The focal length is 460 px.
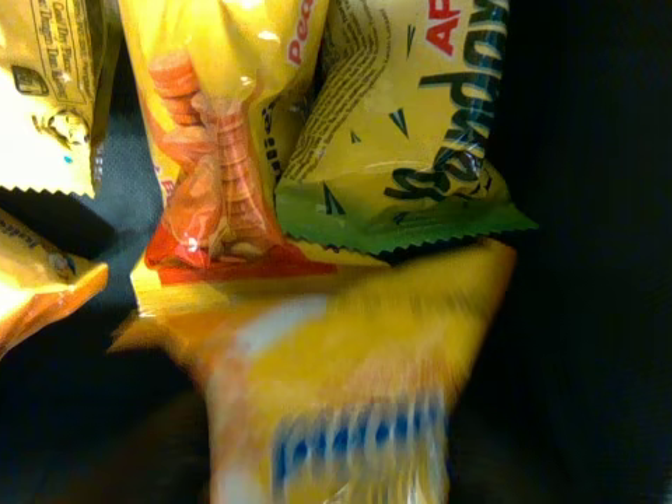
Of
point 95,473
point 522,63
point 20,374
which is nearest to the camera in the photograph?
point 95,473

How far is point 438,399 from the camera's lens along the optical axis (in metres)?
0.07

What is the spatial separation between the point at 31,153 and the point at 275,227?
0.164 feet

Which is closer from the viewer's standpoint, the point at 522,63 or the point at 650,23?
the point at 650,23

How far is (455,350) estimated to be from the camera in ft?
0.27

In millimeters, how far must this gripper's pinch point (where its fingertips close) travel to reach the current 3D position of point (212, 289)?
37

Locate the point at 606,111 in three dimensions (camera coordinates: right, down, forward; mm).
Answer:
(46, -24, 77)

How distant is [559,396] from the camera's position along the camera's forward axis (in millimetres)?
93

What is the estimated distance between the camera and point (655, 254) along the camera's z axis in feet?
0.22

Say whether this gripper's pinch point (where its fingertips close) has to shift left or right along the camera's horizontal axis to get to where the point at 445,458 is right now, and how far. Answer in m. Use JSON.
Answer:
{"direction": "right", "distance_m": 0.019}

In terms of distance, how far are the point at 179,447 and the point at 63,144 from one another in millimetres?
61

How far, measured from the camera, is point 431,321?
0.08 metres

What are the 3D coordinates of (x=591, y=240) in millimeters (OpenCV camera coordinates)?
(46, -2, 82)

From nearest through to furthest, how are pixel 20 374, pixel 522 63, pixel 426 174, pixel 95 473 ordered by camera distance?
pixel 95 473 < pixel 426 174 < pixel 522 63 < pixel 20 374

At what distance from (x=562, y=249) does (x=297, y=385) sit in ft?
0.19

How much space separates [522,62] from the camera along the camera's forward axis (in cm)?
10.6

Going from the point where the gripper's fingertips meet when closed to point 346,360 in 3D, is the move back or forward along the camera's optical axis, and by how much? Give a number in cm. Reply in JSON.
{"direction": "back", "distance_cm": 1.7}

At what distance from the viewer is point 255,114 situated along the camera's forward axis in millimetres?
78

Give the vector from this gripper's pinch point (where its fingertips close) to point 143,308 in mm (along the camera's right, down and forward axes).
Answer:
(-44, -20, 13)

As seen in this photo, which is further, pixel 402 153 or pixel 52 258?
pixel 52 258

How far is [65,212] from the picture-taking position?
0.12 meters

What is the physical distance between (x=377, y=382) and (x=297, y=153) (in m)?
0.05

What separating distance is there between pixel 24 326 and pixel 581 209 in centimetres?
12.4

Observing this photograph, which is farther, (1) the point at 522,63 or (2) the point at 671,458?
(1) the point at 522,63

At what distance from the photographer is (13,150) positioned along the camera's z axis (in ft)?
0.28

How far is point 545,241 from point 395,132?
41mm

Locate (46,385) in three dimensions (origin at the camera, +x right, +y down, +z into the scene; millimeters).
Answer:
(-84, 39, 129)
